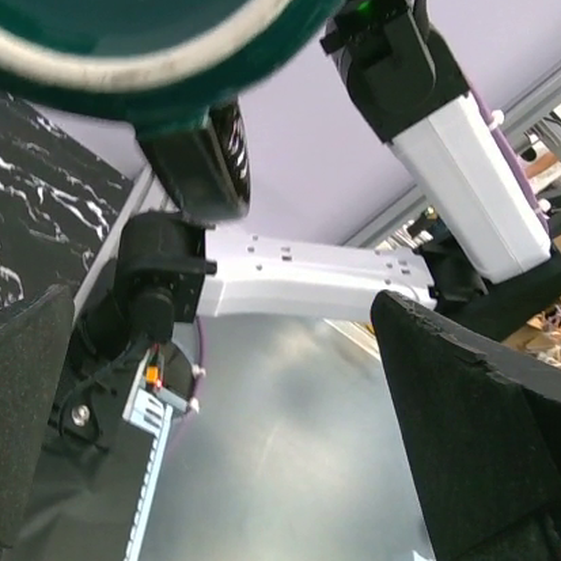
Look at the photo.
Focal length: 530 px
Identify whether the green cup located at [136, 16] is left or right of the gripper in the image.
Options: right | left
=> left
